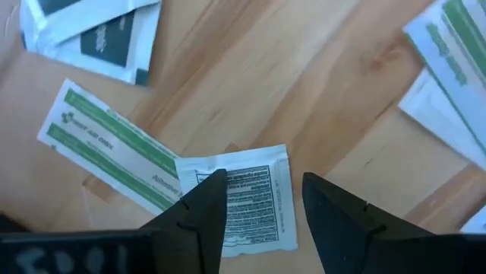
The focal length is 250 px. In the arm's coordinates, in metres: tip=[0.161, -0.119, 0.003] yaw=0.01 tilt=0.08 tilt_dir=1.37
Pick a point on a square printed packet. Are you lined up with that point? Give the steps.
Square printed packet: pixel (254, 205)
Spot straight below the gripper: (266, 176)
Error right in the image ≈ -0.005 m
Error up in the image ≈ -0.017 m
Image right, in the arm's axes = (cos(yaw), sin(yaw)) = (cos(0.01), sin(0.01)) = (1.000, 0.010)
Image up, in the arm's axes = (-sin(yaw), cos(yaw)) = (-0.010, 1.000)
Move = error right * image right + error up * image up = -0.005 * (1.000, 0.010) + (-0.017) * (-0.010, 1.000) = (-0.005, -0.017) m
Target = tip + move = (0.161, -0.119) + (-0.005, -0.017) = (0.156, -0.136) m
Length of the move = sqrt((-0.005)^2 + (-0.017)^2) = 0.018 m
Lined up (within 0.02 m)? 0.018 < 0.02, so yes
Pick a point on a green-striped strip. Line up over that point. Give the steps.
Green-striped strip: pixel (114, 148)
Spot straight below the gripper: (266, 176)
Error right in the image ≈ -0.073 m
Error up in the image ≈ 0.012 m
Image right, in the arm's axes = (cos(yaw), sin(yaw)) = (cos(0.01), sin(0.01)) = (1.000, 0.010)
Image up, in the arm's axes = (-sin(yaw), cos(yaw)) = (-0.010, 1.000)
Move = error right * image right + error up * image up = -0.073 * (1.000, 0.010) + 0.012 * (-0.010, 1.000) = (-0.073, 0.011) m
Target = tip + move = (0.161, -0.119) + (-0.073, 0.011) = (0.088, -0.108) m
Length of the move = sqrt((-0.073)^2 + 0.011^2) = 0.074 m
Lined up before the move (within 0.02 m)? 0.074 >= 0.02, so no
